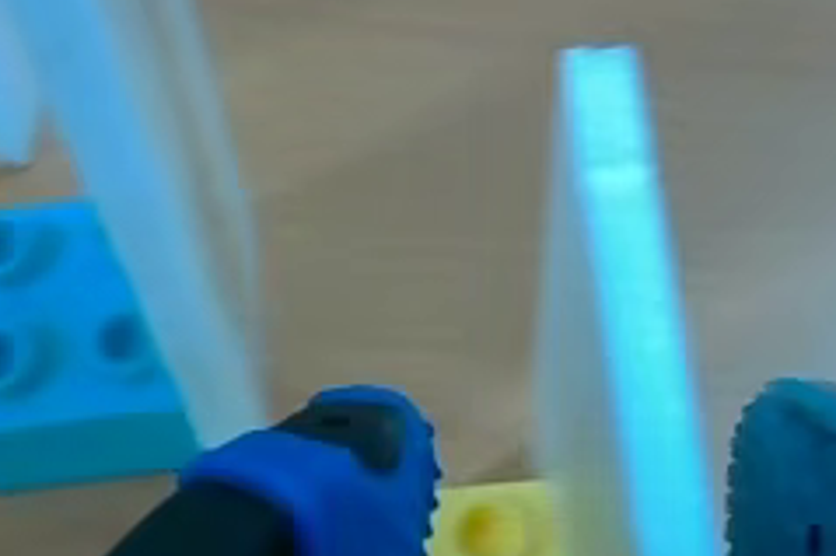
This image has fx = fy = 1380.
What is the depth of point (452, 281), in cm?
19.3
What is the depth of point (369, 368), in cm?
18.7
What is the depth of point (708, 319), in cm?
19.1
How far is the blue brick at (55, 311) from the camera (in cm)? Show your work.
Actual size ≈ 3.6 cm
Edge pixels: (43, 203), (75, 485)
Size in the image = √((75 - 43)² + (485 - 203)²) = 284 px
Distance = focal length · actual size / size in the image = 1380 · 3.6 / 284 = 17.5 cm
